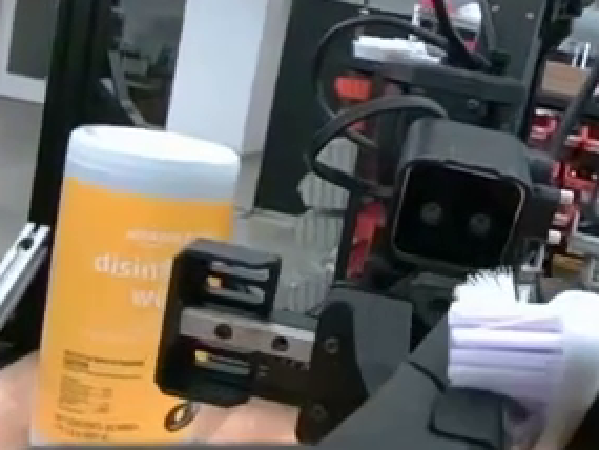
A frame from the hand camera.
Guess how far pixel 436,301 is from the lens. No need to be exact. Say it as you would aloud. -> two hundred forty-three millimetres
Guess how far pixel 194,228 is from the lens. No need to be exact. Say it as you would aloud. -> four hundred fifty-three millimetres
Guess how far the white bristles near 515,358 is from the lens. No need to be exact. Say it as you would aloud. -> seventy-six millimetres
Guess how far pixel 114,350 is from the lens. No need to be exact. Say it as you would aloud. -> four hundred fifty-eight millimetres
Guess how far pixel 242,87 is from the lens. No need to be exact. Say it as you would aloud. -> five thousand three hundred thirty-nine millimetres
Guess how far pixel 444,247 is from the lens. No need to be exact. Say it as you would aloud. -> two hundred forty-eight millimetres
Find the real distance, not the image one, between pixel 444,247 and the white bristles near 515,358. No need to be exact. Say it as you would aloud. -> one hundred seventy-four millimetres
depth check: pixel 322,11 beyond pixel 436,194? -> yep
